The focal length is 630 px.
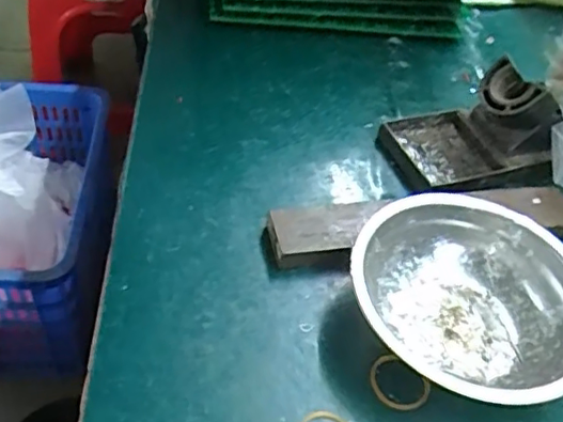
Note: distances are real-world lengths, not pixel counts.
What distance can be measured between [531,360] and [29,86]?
86.9 centimetres

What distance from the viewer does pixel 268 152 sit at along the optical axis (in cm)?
44.7

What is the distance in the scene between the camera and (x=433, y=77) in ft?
1.758

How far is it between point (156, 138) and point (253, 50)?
0.443ft

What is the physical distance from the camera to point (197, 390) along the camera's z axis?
1.066 feet

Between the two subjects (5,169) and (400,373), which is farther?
(5,169)

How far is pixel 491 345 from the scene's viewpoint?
0.364 m

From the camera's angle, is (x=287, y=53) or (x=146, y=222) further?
(x=287, y=53)

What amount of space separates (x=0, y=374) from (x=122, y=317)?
75.6 cm

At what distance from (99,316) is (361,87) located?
10.89 inches

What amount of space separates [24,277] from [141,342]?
526mm

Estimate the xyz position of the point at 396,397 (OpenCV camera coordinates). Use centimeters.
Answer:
(5.9, 9.6, 33.5)

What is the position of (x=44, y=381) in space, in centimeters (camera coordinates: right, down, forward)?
(-38.4, 27.7, 100.7)

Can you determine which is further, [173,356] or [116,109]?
[116,109]

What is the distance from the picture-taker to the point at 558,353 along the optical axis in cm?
34.6

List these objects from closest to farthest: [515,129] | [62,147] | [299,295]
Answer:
[299,295]
[515,129]
[62,147]

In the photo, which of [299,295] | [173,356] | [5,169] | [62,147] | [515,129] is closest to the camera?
[173,356]

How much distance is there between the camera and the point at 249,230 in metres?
0.395

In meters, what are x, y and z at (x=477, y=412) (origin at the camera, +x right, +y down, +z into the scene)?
(0.100, 0.104, 0.336)

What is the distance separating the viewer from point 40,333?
92.9cm

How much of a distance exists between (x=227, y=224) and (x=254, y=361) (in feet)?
0.306

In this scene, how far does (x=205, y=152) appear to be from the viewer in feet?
1.437

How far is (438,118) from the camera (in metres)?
0.477
